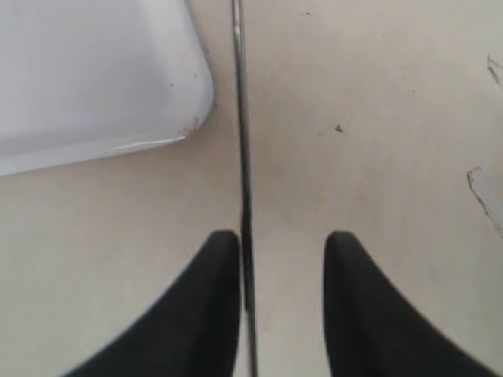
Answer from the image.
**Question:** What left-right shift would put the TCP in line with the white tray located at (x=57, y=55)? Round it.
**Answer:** Left by 9 cm.

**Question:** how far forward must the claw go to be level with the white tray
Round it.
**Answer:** 13 cm.

